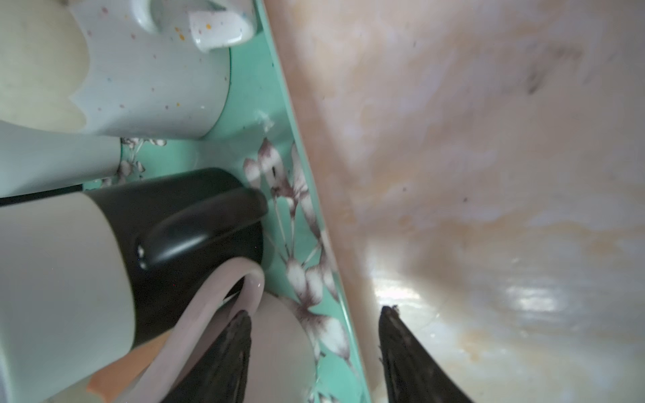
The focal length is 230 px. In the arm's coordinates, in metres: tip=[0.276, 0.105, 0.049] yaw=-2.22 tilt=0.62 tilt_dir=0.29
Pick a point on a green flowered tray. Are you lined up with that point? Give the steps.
Green flowered tray: at (252, 144)
Going straight down, the gripper lands at: (345, 278)
Offset right in the image ≈ -0.062 m
Offset up in the image ≈ 0.072 m
Image right, in the arm's axes = (cos(yaw), sin(yaw)) = (cos(-2.22), sin(-2.22)) = (-0.605, -0.797)
Image up, in the arm's axes = (-sin(yaw), cos(yaw)) = (0.797, -0.605)
Move = offset right * image right + offset up * image up = -0.062 * (-0.605, -0.797) + 0.072 * (0.797, -0.605) = (0.095, 0.006) m
New position = tip + move = (0.276, 0.105) + (0.095, 0.006) = (0.371, 0.111) m
Length of the move = sqrt(0.095^2 + 0.006^2) = 0.095 m
Lined up (within 0.02 m)? 0.095 >= 0.02, so no
